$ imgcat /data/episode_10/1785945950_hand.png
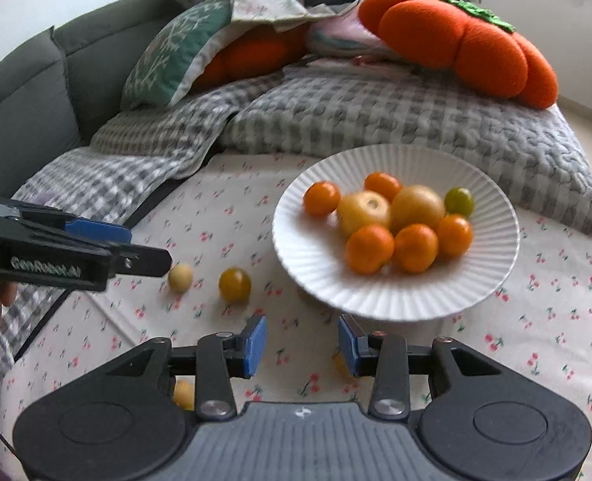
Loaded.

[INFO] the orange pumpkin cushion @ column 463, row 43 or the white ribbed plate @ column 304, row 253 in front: The white ribbed plate
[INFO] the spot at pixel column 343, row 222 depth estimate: 0.24 m
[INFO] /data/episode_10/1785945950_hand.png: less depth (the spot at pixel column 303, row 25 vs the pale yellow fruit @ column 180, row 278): The pale yellow fruit @ column 180, row 278
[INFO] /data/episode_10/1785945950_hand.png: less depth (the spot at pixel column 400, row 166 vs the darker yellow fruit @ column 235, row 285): The darker yellow fruit @ column 235, row 285
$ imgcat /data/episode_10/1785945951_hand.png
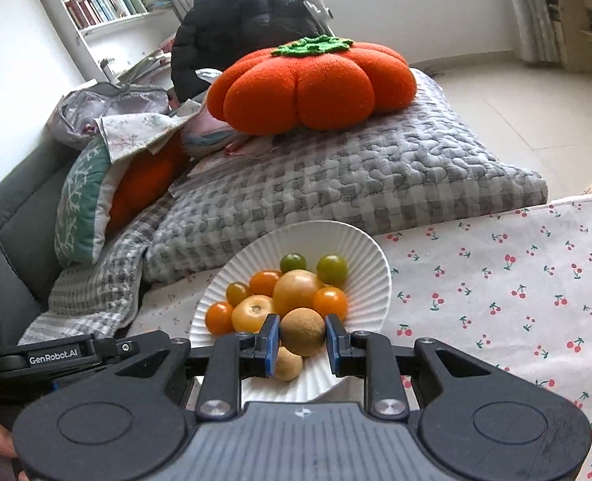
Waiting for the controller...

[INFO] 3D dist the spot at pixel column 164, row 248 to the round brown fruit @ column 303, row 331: 0.37 m
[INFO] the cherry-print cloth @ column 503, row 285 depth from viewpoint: 0.22 m
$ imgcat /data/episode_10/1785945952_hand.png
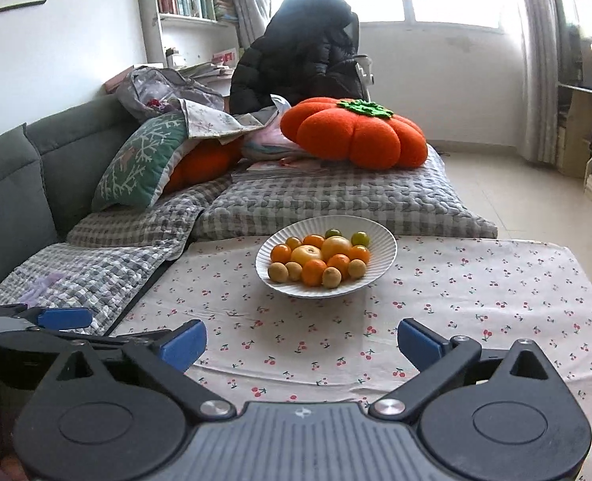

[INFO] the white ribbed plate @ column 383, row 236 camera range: 0.45 m
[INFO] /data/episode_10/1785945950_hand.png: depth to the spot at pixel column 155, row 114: 0.53 m
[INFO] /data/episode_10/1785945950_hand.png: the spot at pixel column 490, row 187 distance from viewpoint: 0.23 m
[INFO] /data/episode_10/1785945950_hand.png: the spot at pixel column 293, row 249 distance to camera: 0.23 m
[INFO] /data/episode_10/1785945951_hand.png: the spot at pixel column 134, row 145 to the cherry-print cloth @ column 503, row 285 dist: 0.66 m
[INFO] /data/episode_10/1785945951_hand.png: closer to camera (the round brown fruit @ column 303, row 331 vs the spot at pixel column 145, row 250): The round brown fruit @ column 303, row 331
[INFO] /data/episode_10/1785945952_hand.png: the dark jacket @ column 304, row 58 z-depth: 1.18 m
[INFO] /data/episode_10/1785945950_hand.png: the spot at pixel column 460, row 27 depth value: 0.28 m
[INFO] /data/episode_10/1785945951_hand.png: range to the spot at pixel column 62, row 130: 0.71 m
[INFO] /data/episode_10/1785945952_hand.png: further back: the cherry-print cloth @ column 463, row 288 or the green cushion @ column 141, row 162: The green cushion
